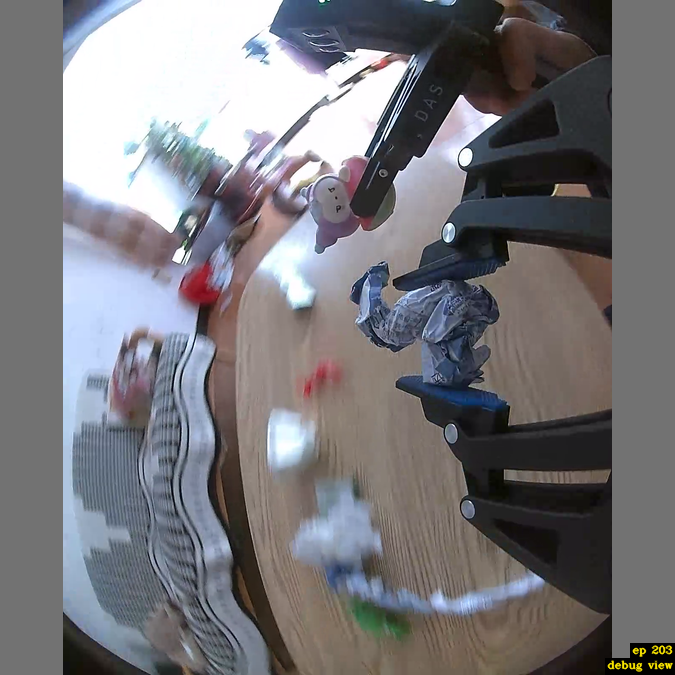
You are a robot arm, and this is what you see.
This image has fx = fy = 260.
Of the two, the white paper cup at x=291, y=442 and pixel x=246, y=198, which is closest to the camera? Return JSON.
{"estimate": "white paper cup at x=291, y=442"}

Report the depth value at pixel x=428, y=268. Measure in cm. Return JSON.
{"estimate_cm": 9.0}

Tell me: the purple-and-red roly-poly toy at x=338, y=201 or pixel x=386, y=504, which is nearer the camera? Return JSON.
{"estimate": "purple-and-red roly-poly toy at x=338, y=201"}

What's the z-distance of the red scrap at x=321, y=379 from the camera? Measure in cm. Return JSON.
{"estimate_cm": 33.5}

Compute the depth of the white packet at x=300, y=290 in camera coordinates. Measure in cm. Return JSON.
{"estimate_cm": 40.4}

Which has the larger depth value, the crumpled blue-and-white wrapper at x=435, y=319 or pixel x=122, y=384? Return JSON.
{"estimate": "pixel x=122, y=384"}

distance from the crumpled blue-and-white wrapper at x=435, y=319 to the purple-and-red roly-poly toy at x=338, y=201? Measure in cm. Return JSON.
{"estimate_cm": 12.3}

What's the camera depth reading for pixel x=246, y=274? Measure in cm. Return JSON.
{"estimate_cm": 181.0}

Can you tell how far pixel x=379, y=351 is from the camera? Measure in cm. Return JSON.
{"estimate_cm": 28.6}

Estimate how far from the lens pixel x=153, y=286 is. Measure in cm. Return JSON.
{"estimate_cm": 181.8}

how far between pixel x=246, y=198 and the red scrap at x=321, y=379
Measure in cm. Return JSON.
{"estimate_cm": 241.6}

